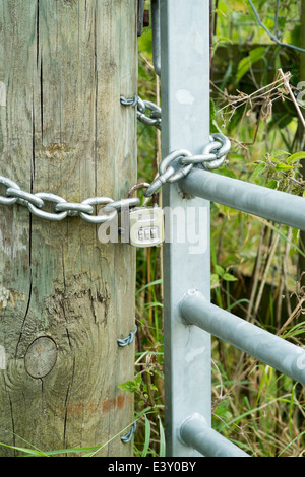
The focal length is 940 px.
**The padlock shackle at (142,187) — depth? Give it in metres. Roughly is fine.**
1.16 metres

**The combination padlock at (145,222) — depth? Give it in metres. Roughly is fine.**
1.12 metres

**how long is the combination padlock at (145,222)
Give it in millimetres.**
76 millimetres

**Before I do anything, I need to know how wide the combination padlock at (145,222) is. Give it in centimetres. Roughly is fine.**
4 centimetres

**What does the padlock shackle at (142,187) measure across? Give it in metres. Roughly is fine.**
0.03 metres

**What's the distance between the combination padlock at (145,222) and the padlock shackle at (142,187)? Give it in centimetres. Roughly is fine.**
6 centimetres

